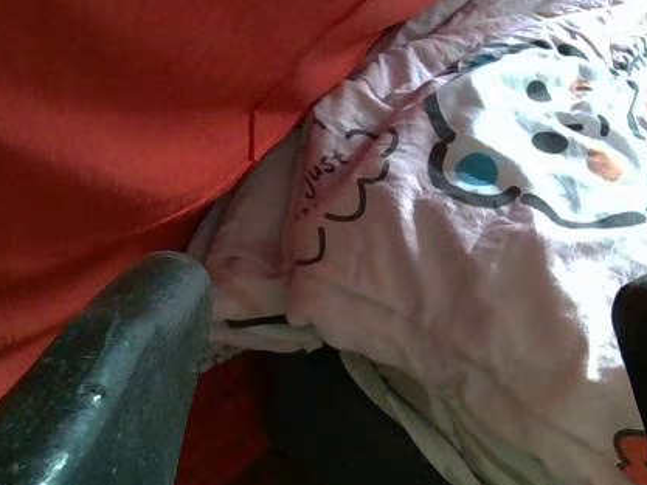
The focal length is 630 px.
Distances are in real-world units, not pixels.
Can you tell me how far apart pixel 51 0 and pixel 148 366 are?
0.489 ft

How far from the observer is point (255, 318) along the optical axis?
1.539ft

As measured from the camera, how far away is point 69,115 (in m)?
0.231

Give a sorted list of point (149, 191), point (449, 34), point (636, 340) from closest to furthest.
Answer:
point (636, 340), point (149, 191), point (449, 34)

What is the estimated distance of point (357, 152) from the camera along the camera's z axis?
44.4cm

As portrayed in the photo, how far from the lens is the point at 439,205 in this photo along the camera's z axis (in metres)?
0.383

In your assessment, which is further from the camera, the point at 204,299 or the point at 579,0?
the point at 579,0

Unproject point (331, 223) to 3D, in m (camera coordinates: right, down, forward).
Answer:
(0.005, -0.012, 0.410)

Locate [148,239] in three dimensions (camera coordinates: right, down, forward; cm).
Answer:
(-11.0, -0.2, 40.1)

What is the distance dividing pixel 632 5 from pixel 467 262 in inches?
13.54

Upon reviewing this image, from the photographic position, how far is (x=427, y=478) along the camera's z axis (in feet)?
1.589

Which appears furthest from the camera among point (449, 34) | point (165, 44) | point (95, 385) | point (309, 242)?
point (449, 34)

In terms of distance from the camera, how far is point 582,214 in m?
0.370

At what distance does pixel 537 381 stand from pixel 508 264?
7.0 centimetres

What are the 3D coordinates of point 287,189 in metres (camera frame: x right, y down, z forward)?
(-0.027, -0.040, 0.478)

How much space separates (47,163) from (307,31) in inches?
5.19

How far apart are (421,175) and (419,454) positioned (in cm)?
22.1

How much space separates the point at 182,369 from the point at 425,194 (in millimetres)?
319

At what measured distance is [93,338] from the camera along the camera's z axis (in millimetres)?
71

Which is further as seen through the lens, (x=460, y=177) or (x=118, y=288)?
(x=460, y=177)

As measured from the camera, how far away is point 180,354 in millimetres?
84

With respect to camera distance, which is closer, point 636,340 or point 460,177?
point 636,340

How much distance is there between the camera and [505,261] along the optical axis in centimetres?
35.8
